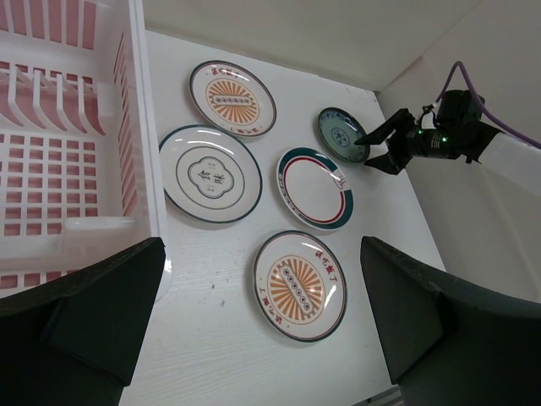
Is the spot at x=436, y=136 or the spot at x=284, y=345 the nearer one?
That would be the spot at x=284, y=345.
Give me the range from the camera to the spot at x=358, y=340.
Roughly 559 mm.
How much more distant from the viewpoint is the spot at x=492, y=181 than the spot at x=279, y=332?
Something like 232 mm.
